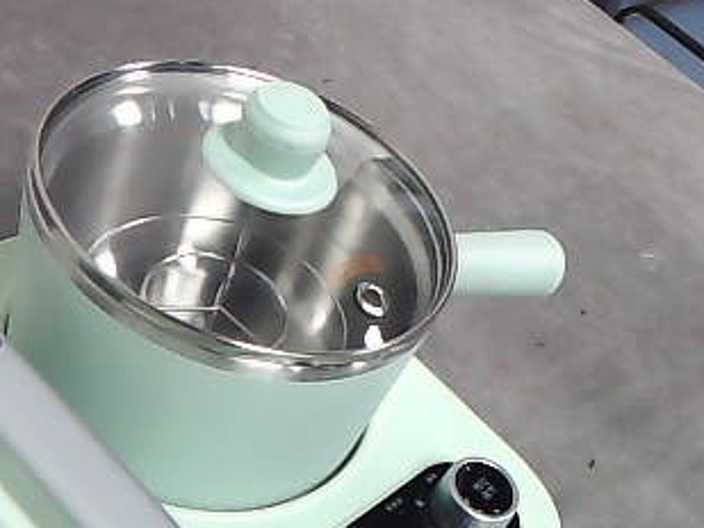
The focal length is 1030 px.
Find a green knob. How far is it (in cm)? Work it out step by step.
Position in the image: (267, 158)
Endpoints: (269, 83), (269, 210)
Size in the image = 210 - 83 = 127 px
Physical size ≈ 4.3 cm
Distance from the camera = focal length × physical size / size in the image = 1030 × 4.3 / 127 = 34.9 cm
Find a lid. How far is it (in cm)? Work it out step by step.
Position in the image: (228, 210)
Endpoints: (38, 152), (451, 289)
Size in the image = √((451 - 38)² + (289 - 152)²) = 435 px
Physical size ≈ 15.3 cm
Distance from the camera = focal length × physical size / size in the image = 1030 × 15.3 / 435 = 36.2 cm
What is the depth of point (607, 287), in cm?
68.7
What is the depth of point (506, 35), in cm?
87.8
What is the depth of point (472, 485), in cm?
42.3
